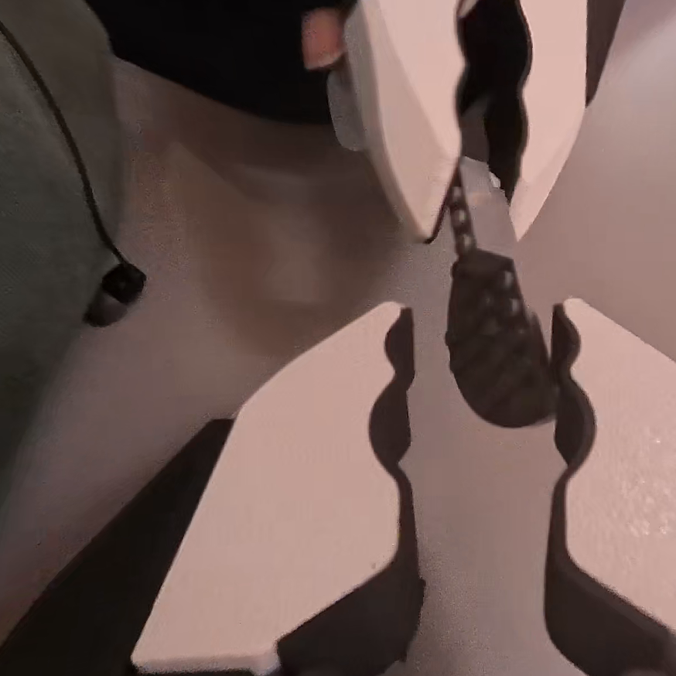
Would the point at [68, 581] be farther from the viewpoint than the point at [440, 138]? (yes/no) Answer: No.
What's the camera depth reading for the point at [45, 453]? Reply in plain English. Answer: It's 215 mm away.
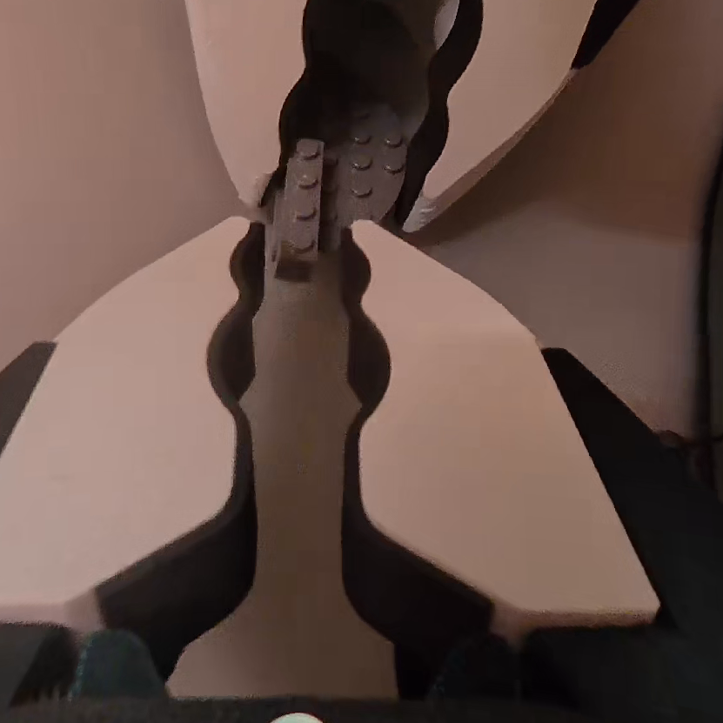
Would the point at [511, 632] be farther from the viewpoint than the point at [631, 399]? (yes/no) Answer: No.
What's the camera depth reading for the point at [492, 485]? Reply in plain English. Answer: It's 79 mm away.
